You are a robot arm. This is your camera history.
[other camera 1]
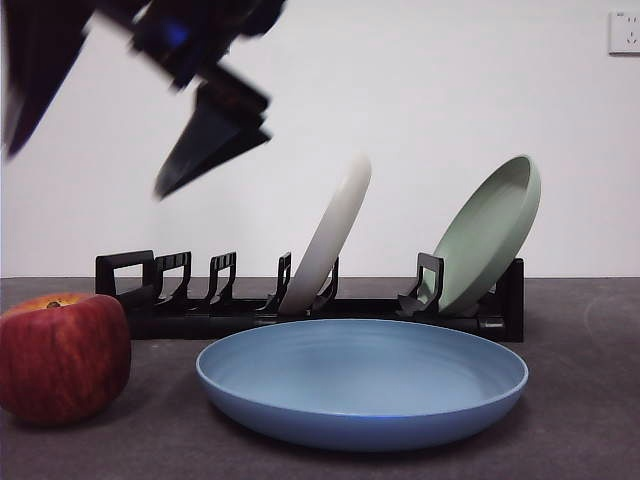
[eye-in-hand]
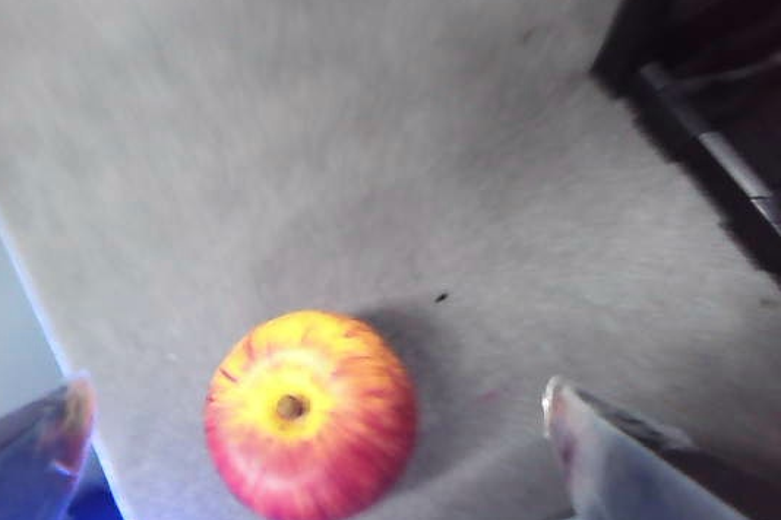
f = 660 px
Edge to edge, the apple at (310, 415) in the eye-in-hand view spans 6.6 centimeters.
